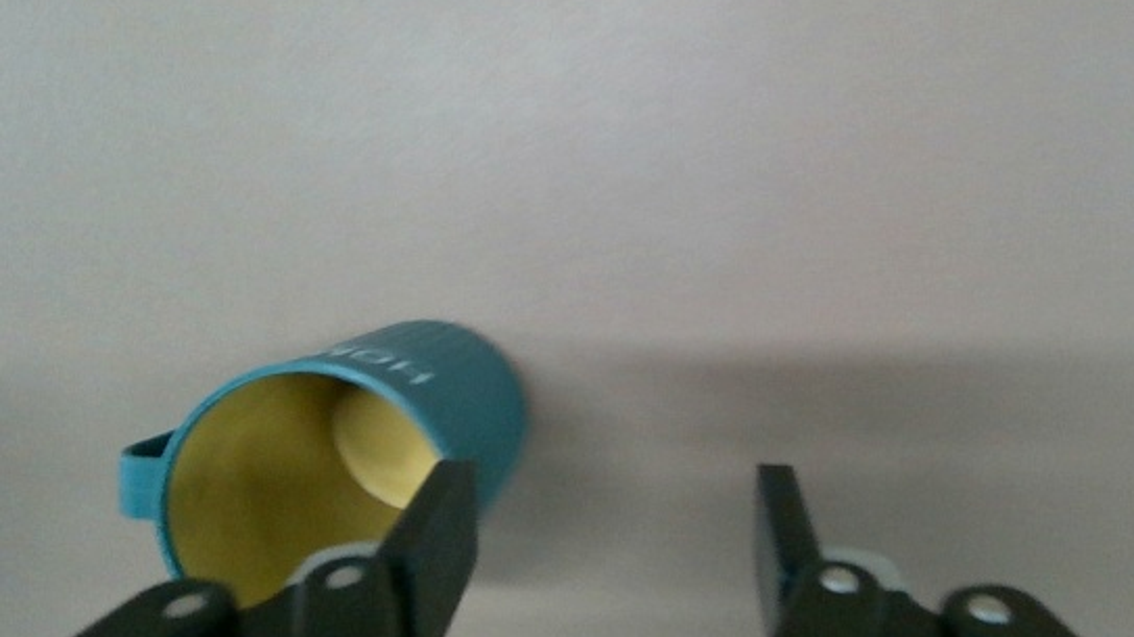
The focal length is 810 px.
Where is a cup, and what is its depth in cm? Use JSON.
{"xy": [303, 458], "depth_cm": 28.2}
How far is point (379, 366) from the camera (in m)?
0.231
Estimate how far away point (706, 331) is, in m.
0.304
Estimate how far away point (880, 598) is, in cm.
11.1
